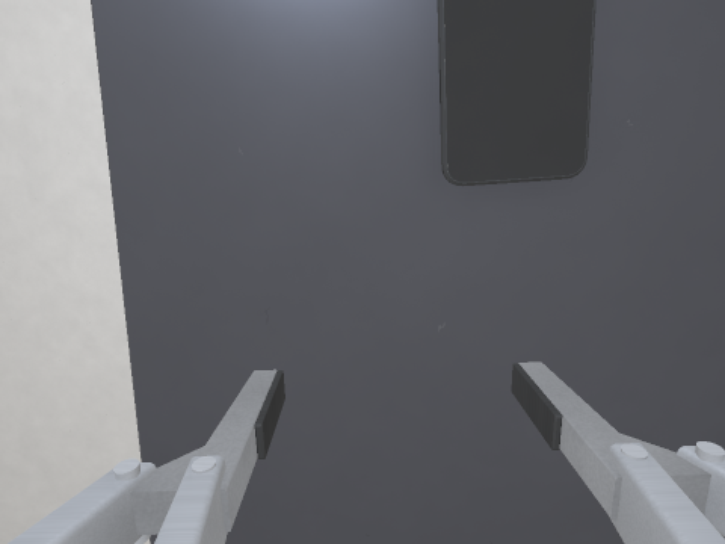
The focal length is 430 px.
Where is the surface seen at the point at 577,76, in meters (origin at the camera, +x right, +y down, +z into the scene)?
(0.103, -0.094, 0.203)

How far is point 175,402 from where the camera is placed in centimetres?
26.0

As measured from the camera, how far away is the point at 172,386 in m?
0.26

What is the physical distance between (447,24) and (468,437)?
22.8 centimetres

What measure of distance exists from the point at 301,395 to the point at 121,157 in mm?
165

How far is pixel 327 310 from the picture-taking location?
0.800 ft

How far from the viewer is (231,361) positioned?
25.3 cm

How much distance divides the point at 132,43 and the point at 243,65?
5.6 centimetres

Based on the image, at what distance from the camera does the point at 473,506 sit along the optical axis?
0.27 m

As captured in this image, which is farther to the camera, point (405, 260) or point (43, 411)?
point (43, 411)

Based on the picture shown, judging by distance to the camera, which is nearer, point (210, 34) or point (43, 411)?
point (210, 34)

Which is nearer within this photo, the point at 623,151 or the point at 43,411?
the point at 623,151

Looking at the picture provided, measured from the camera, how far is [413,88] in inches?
8.43

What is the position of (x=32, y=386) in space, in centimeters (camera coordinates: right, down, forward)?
(-101.2, 35.0, 130.6)

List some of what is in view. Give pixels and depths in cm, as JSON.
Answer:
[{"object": "phone", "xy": [514, 89], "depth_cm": 20.6}]

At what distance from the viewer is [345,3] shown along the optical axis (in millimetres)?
206

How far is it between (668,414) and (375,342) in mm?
182

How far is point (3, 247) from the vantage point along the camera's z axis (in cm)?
120.2
